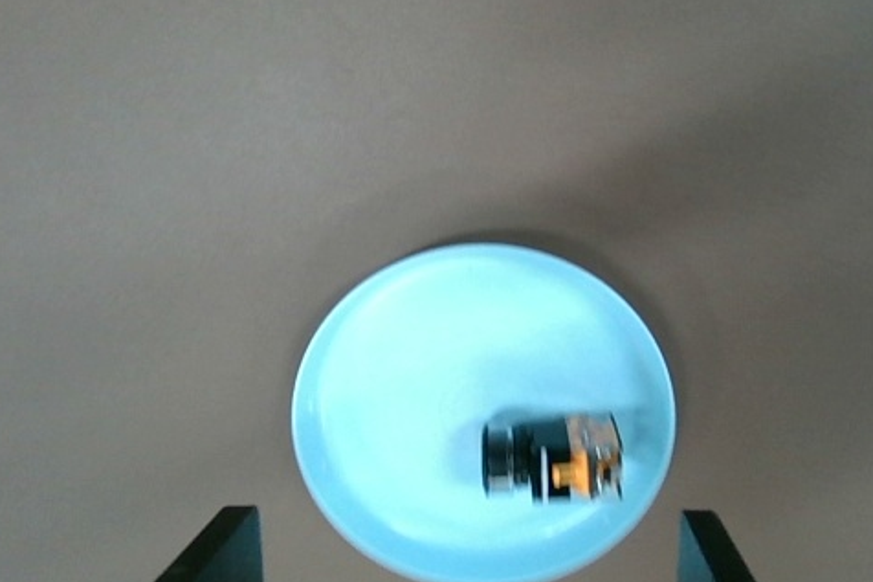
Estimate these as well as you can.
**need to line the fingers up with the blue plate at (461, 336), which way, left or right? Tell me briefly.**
Confirmed: left.

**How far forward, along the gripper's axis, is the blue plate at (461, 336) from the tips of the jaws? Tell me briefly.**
About 18.3 centimeters, forward only.

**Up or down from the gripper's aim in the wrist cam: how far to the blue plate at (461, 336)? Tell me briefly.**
Around 1.9 centimeters up, I think.

